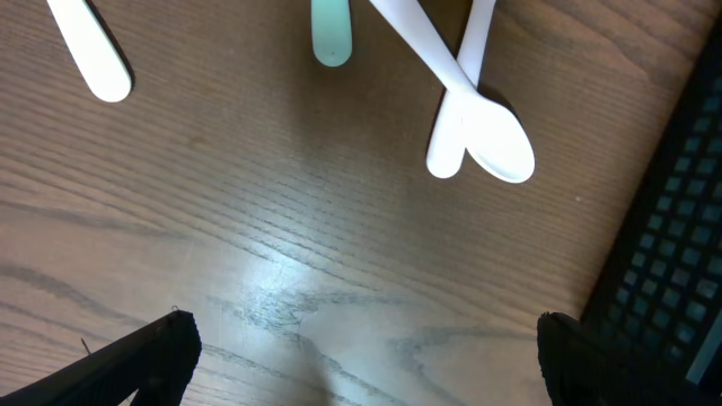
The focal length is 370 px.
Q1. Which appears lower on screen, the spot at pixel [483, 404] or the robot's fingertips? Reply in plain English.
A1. The spot at pixel [483, 404] is lower in the photo.

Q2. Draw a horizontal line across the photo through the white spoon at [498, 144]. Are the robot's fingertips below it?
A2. Yes.

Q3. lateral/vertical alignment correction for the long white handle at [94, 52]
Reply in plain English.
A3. 14.8 cm to the left and 5.9 cm up, roughly.

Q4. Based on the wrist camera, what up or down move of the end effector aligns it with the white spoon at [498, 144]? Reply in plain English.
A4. It's 0.8 cm up.

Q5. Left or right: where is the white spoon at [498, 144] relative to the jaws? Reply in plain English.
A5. Going by the photo, right.

